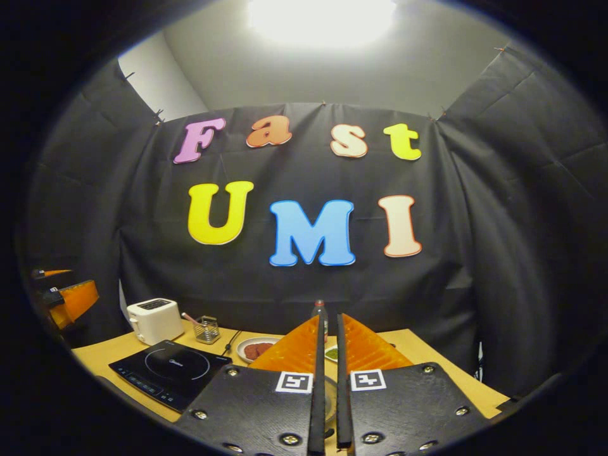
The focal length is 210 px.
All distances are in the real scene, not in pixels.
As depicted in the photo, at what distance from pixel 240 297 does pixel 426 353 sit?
75.8cm

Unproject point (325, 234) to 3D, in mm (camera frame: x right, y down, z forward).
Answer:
(89, 31, 825)

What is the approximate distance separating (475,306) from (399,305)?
0.356 meters

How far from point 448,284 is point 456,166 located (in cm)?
64.4

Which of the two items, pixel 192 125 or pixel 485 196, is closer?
pixel 485 196

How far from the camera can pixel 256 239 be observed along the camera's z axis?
2.752ft

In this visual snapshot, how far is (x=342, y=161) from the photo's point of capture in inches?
35.37

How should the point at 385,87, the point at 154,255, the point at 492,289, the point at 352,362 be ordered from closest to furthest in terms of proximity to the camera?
1. the point at 352,362
2. the point at 492,289
3. the point at 154,255
4. the point at 385,87

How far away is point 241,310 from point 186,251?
40.0cm

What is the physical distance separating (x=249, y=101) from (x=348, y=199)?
247.6cm

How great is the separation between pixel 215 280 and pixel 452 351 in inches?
44.39

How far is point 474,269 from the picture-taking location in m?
0.610

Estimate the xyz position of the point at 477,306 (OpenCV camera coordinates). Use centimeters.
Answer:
(69.6, 36.2, 53.8)

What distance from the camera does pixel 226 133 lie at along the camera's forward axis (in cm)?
97.3

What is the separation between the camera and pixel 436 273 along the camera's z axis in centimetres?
70.9

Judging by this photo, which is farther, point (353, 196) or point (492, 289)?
point (353, 196)

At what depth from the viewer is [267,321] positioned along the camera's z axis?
0.764 m

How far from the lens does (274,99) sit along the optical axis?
7.245 feet

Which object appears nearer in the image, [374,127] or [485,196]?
[485,196]

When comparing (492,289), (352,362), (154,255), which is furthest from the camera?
(154,255)

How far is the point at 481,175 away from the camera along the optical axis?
0.600 meters

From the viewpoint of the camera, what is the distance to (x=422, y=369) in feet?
0.178

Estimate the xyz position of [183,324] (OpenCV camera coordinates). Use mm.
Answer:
(-565, 485, 706)
